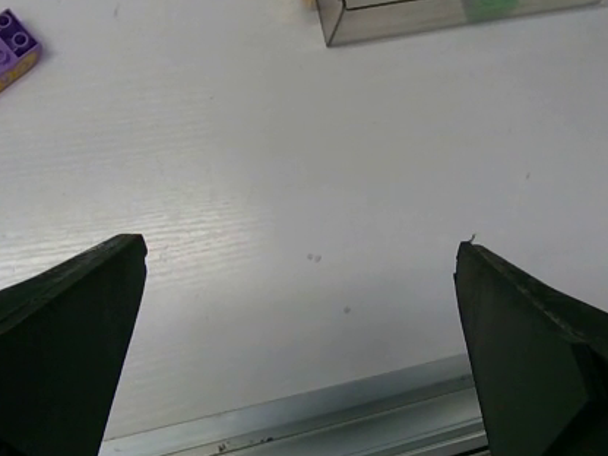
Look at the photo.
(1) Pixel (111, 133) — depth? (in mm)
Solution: Estimated at 372 mm.
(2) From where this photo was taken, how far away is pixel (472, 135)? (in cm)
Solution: 40.1 cm.
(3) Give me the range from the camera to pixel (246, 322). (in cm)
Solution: It's 37.3 cm away.
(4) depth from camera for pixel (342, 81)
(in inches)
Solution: That's 15.5 in.
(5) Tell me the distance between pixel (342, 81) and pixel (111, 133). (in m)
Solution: 0.158 m
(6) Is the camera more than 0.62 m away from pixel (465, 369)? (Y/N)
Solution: N
